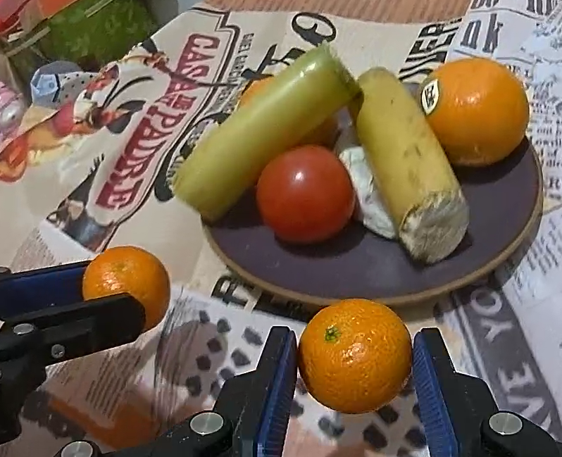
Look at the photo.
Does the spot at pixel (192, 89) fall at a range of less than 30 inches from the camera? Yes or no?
yes
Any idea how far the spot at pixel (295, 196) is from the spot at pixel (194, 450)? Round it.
Looks like 6 inches.
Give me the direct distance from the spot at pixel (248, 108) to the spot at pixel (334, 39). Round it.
Roughly 9 inches.
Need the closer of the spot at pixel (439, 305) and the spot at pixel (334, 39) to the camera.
The spot at pixel (439, 305).
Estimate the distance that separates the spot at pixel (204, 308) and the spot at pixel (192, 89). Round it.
Around 11 inches, point to point.
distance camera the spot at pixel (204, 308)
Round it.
The spot at pixel (204, 308) sits about 9 inches away.
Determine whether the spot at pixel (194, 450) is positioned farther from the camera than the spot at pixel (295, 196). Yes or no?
no
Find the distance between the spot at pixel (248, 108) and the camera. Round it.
Roughly 9 inches from the viewpoint.
